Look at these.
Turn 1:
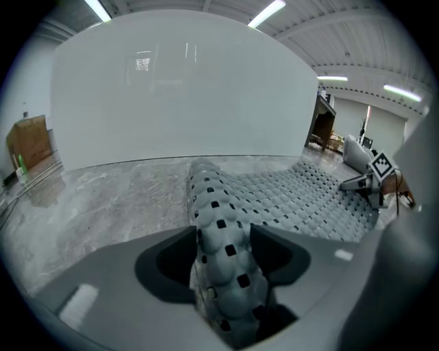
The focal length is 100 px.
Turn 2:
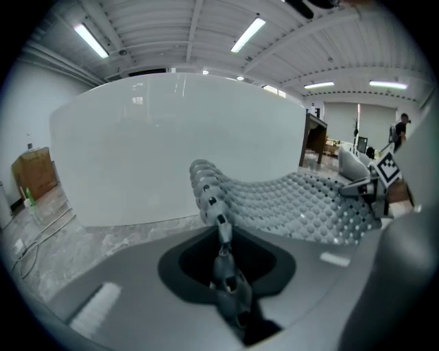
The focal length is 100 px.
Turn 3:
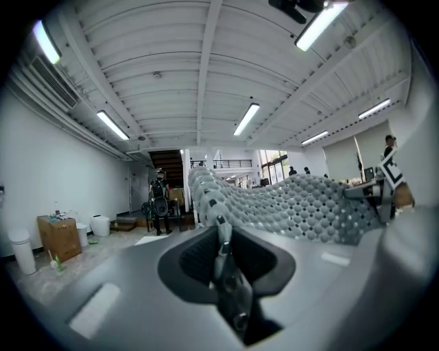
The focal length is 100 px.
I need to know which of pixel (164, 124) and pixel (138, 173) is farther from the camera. pixel (138, 173)
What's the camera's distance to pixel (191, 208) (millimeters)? 3481 mm
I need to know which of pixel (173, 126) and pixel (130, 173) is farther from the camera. pixel (130, 173)
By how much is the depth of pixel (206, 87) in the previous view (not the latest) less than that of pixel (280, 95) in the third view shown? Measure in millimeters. 1433 mm
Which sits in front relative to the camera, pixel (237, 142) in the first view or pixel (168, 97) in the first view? pixel (168, 97) in the first view
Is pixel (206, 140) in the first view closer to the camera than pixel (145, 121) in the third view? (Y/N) Y
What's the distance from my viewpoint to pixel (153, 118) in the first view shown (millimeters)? 271 mm
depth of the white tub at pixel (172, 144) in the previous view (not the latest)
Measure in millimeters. 319 mm
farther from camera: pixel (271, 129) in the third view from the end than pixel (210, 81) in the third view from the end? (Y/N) Y
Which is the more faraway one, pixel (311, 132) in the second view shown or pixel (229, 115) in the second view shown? pixel (311, 132) in the second view shown
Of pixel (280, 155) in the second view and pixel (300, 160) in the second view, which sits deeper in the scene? pixel (300, 160) in the second view
